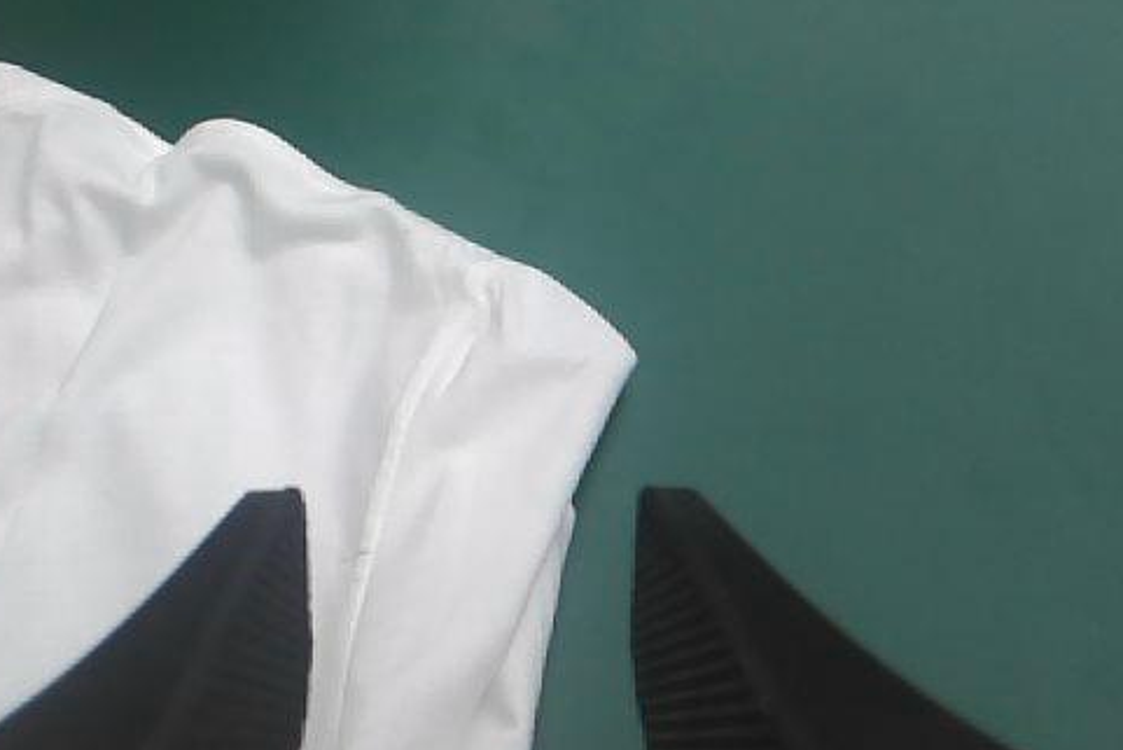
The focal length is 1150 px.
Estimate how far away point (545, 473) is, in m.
0.342
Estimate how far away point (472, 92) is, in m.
0.453
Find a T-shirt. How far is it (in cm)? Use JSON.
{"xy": [24, 335], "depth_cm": 36.9}
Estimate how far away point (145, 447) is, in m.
0.361
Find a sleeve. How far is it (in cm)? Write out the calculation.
Position in the image: (517, 382)
Edges: (370, 556), (553, 605)
Size in the image = √((553 − 370)² + (605 − 556)²) = 189 px
Actual size ≈ 5.5 cm
Depth = focal length × actual size ÷ size in the image = 1150 × 5.5 ÷ 189 = 33.5 cm
